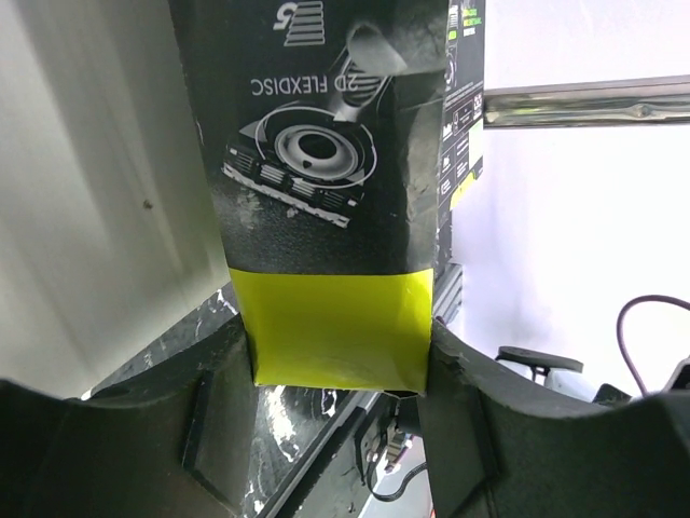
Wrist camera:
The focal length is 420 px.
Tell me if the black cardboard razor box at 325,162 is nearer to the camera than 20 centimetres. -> yes
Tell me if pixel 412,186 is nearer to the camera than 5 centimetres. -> no
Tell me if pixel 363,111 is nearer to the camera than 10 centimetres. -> yes
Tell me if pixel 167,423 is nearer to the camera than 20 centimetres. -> yes
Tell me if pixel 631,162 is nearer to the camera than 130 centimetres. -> yes
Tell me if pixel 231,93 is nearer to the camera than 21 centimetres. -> yes
